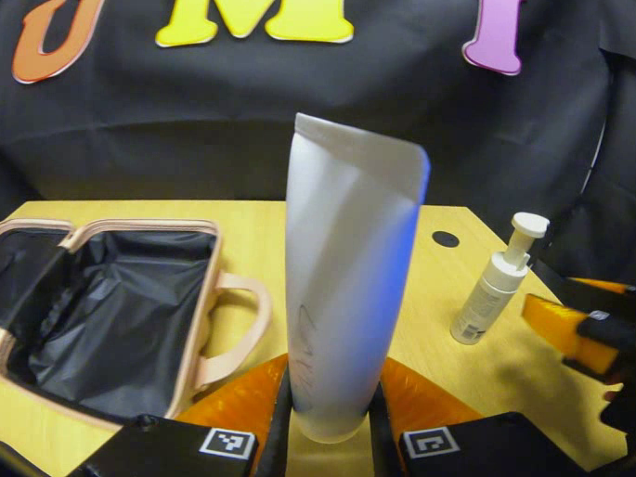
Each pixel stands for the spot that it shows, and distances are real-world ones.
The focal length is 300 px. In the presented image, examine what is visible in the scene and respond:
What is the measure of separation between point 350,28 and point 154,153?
1.414ft

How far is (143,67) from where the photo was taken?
1.188ft

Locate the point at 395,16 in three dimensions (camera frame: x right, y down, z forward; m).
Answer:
(0.126, -0.441, 0.359)

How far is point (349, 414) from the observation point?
3.77 inches

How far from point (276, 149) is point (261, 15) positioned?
284 millimetres

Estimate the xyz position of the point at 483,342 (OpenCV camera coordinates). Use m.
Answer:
(0.207, 0.154, 0.310)

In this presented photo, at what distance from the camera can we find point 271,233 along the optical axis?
0.487m

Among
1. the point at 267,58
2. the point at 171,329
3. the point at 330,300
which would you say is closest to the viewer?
the point at 330,300

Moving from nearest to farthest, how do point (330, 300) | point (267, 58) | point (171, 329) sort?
point (330, 300) → point (171, 329) → point (267, 58)

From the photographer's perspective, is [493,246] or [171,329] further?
[493,246]

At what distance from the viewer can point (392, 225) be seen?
2.32 inches

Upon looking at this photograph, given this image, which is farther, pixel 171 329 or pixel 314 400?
pixel 171 329

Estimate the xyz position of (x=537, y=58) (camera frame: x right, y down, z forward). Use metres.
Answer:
(0.482, -0.458, 0.393)

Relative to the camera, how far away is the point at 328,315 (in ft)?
0.235

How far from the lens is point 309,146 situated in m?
0.063

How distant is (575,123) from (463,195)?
1.430 feet

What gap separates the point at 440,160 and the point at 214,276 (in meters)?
0.493

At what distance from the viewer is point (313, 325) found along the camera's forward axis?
0.247ft

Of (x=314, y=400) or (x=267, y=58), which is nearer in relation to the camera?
(x=314, y=400)

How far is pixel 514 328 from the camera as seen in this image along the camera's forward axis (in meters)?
0.329

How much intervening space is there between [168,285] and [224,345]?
4.58 inches

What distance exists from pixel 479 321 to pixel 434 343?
0.205ft

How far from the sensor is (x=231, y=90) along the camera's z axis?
1.383 ft
